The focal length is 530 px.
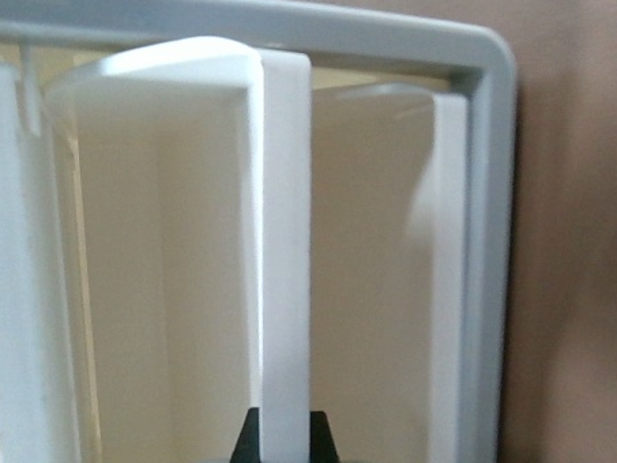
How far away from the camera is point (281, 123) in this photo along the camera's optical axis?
4.68 inches

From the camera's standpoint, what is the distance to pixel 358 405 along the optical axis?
0.254m

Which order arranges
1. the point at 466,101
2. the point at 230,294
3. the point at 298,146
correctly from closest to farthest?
the point at 298,146, the point at 466,101, the point at 230,294

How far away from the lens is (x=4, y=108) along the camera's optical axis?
0.127 m

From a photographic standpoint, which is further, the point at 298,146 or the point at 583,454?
the point at 583,454

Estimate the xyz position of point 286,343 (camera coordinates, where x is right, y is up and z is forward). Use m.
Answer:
(-0.005, -0.027, 0.126)

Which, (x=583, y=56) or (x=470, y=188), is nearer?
(x=583, y=56)

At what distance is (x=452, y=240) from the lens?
18.2 cm

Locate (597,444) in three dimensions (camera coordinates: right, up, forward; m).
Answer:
(0.086, -0.064, 0.151)

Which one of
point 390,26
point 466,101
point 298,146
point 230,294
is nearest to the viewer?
point 298,146

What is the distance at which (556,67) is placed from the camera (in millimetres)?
166

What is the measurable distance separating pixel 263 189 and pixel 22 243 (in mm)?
62

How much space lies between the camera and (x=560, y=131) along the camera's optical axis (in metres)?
0.165

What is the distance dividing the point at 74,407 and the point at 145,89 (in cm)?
9.7

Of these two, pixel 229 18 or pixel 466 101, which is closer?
pixel 229 18

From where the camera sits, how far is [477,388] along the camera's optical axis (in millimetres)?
183

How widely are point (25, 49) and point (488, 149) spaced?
0.446 feet

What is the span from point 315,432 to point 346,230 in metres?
0.131

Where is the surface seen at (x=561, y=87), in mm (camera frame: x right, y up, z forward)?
(79, 45, 164)

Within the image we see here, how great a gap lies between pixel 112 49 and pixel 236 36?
0.031m

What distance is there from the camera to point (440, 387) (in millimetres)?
187

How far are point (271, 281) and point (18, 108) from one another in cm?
7.4

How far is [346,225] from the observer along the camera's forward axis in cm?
26.0
